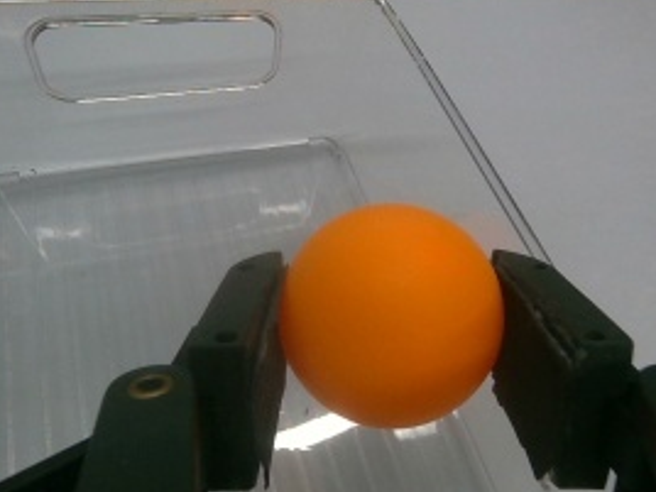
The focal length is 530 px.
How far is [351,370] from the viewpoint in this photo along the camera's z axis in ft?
0.265

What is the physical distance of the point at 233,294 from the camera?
0.086 meters

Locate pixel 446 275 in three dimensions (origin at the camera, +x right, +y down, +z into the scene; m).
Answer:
(0.016, 0.004, 0.073)

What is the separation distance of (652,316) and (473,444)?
112 mm

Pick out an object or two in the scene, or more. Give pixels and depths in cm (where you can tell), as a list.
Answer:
- orange ball (392, 314)
- box floor (121, 287): 19.9 cm

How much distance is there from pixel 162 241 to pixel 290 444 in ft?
0.309

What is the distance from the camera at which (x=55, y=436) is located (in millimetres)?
166

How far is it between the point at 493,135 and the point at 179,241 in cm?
17.2

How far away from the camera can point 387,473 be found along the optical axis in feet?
0.570

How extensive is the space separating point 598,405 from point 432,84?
0.417 feet

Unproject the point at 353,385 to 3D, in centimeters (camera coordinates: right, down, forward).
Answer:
(0.4, 2.2, 8.1)

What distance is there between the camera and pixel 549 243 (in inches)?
9.77

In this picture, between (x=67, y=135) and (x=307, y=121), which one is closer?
(x=67, y=135)

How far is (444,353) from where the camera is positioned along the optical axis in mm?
79

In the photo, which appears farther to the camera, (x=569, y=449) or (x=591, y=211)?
(x=591, y=211)

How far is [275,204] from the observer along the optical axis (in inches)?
9.12

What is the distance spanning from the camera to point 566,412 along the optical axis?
0.069 meters

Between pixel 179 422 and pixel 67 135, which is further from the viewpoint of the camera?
pixel 67 135
